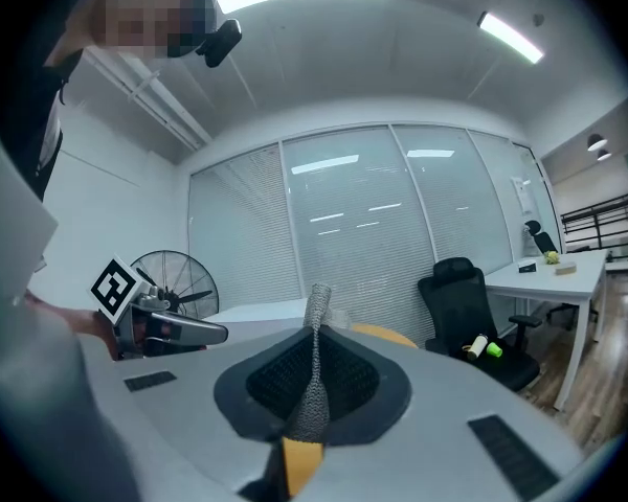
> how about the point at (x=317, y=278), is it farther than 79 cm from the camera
yes
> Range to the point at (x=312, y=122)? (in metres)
1.306 m
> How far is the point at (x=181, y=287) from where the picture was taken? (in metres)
0.973 m
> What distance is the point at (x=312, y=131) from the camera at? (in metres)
1.283 m
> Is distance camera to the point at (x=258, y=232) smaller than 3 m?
yes
